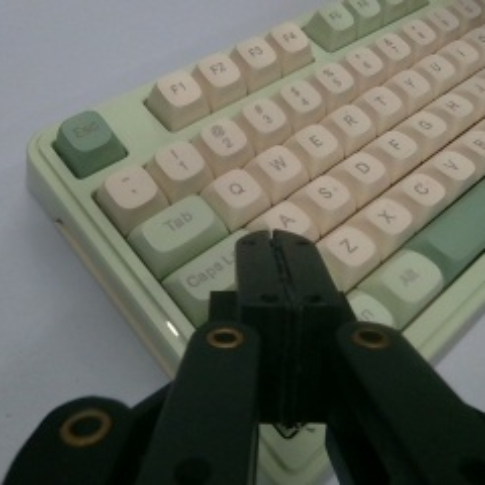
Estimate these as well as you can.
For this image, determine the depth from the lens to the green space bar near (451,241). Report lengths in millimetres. 141 millimetres
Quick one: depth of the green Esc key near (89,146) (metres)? 0.143 metres
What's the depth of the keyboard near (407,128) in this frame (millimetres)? 168 millimetres
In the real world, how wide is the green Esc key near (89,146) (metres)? 0.020 metres
